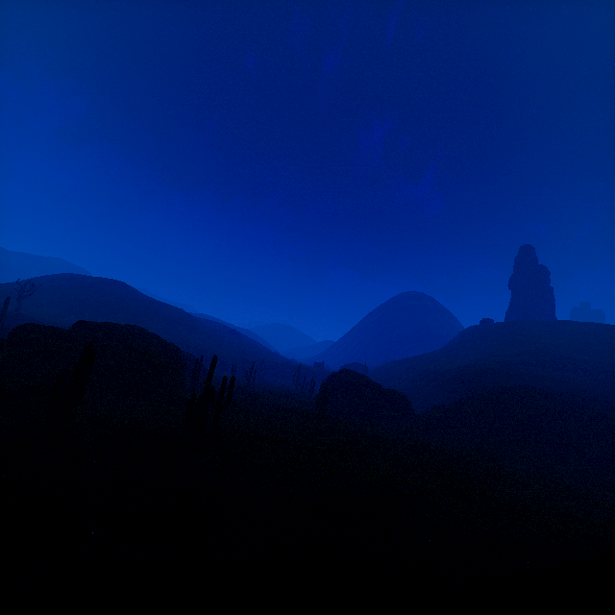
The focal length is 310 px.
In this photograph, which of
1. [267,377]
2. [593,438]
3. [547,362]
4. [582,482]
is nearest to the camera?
[582,482]

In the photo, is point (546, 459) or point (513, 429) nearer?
point (546, 459)

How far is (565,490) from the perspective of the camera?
55.9 ft

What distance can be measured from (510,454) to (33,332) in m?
35.8

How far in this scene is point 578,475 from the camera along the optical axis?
70.9ft

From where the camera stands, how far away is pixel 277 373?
3098 inches

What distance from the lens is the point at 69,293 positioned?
70812mm

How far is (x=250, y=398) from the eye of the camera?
105 ft

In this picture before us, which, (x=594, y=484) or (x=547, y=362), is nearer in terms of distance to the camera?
(x=594, y=484)

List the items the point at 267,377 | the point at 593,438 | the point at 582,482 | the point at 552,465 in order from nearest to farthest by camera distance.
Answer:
the point at 582,482
the point at 552,465
the point at 593,438
the point at 267,377

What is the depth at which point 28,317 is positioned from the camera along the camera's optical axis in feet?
163

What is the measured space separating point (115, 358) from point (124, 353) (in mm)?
967

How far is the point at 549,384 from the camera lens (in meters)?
42.7

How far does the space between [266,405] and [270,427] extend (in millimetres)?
9783

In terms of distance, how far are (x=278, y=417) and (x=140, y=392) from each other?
10.0 metres

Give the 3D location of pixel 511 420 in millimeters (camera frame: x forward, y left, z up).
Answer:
(30594, -20316, -11234)

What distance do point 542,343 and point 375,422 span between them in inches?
1905

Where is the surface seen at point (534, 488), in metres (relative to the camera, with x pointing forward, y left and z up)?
(16.27, -12.02, -9.58)

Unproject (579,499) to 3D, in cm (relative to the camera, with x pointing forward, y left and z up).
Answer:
(1552, -1375, -967)

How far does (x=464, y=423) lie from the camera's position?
1199 inches

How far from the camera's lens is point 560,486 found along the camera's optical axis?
58.2 feet

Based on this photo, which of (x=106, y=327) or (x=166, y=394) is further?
(x=106, y=327)

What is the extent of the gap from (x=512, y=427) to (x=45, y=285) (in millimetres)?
95443
